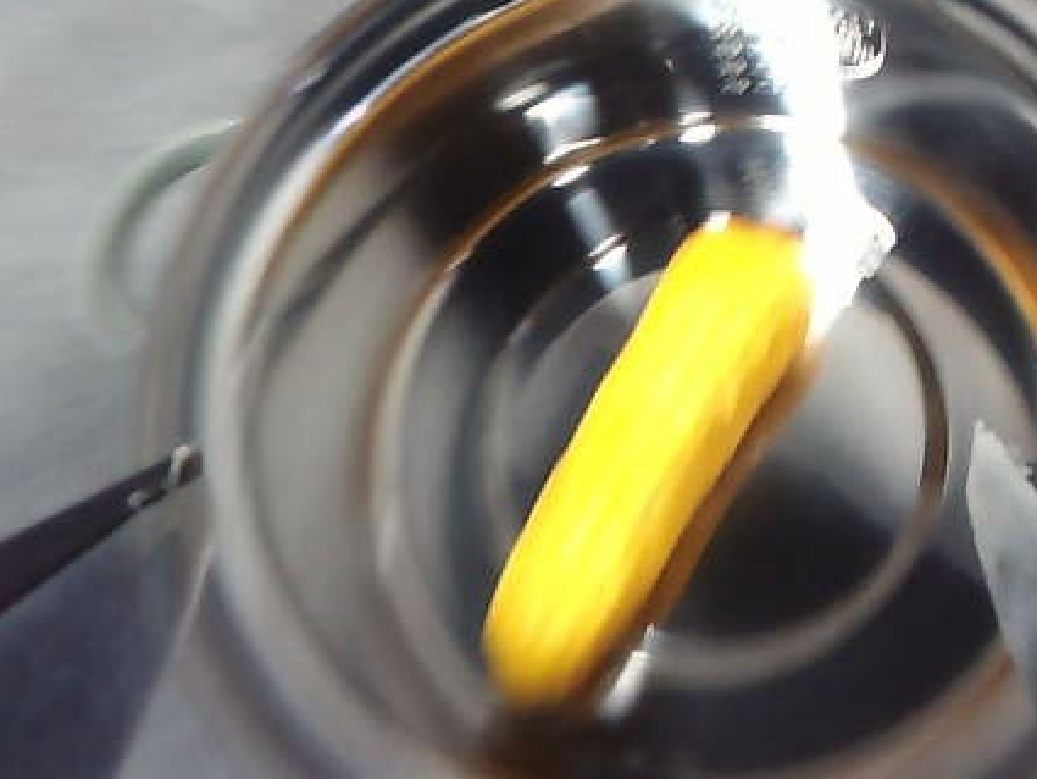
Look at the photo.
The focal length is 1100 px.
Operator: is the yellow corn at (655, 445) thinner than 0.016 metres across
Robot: no
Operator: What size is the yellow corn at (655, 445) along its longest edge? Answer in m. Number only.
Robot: 0.132
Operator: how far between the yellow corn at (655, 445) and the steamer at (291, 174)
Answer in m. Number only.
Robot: 0.120
